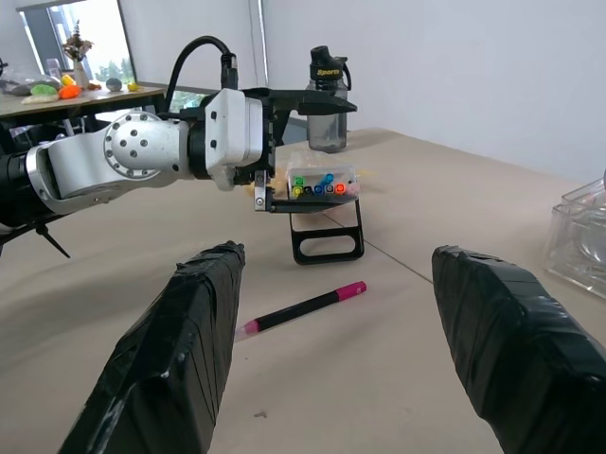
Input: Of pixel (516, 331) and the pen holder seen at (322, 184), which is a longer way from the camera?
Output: Looks like the pen holder seen at (322, 184).
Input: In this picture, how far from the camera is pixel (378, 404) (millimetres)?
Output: Looks like 237 millimetres.
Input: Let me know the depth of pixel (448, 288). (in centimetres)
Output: I'd estimate 9.1 centimetres.
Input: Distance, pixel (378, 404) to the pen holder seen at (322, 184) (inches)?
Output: The distance is about 8.2 inches.
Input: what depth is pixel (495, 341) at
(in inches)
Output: It's roughly 2.7 inches from the lens.
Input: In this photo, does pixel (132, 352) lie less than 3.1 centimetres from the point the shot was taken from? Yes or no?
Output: no
